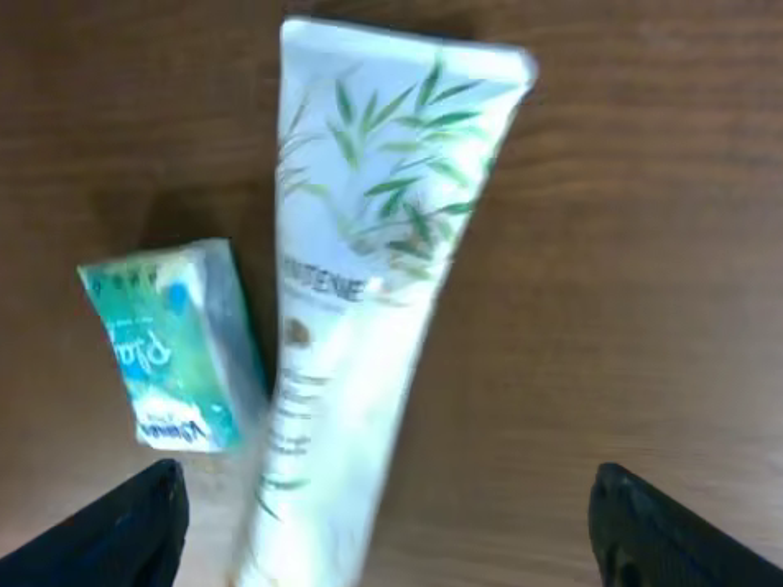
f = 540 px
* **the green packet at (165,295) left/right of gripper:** left
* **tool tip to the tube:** 0.093 meters
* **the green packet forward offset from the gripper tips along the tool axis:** 0.086 meters
